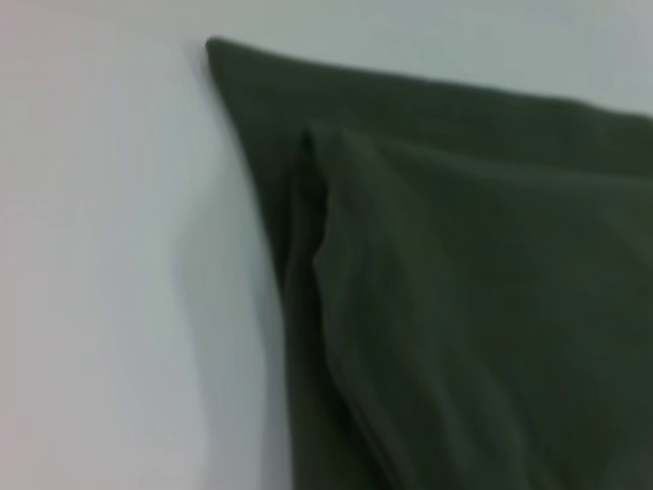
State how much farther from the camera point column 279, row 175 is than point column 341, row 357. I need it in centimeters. Roughly 4.0 cm
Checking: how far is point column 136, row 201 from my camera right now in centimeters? Roughly 24.7 cm
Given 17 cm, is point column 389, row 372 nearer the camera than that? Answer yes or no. No
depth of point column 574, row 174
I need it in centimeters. Roughly 35.1 cm
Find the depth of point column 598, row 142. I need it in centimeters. Roughly 37.8 cm
